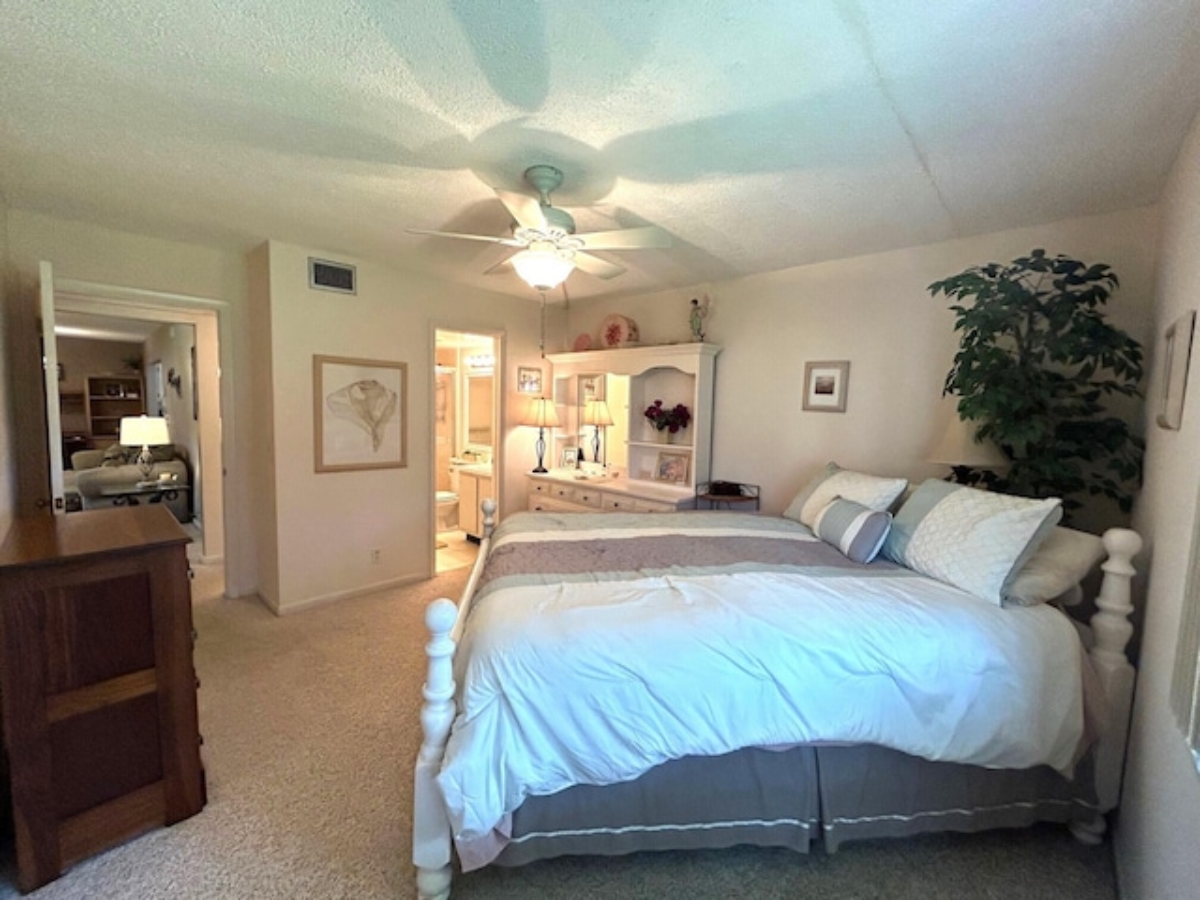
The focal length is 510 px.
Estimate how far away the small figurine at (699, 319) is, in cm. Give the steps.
Endpoints: (699, 298), (696, 342)
Actual size ≈ 33.3 cm
Size in pixels = √((699 - 696)² + (342 - 298)²) = 44 px
Depth = focal length × actual size / size in pixels = 510 × 33.3 / 44 = 386.0 cm
